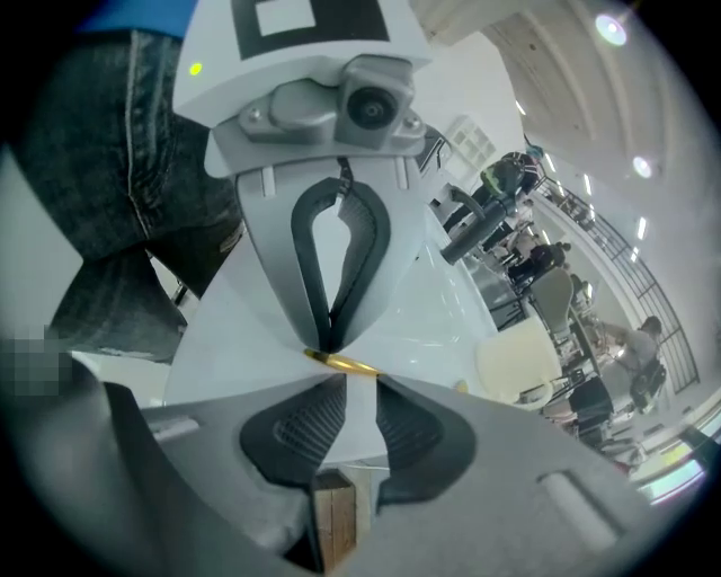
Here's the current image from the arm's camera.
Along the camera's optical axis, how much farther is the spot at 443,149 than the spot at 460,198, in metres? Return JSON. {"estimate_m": 1.591}
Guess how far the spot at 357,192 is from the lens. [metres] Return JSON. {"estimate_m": 0.093}
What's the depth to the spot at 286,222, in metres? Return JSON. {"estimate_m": 0.089}
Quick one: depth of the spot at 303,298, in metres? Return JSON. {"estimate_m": 0.098}
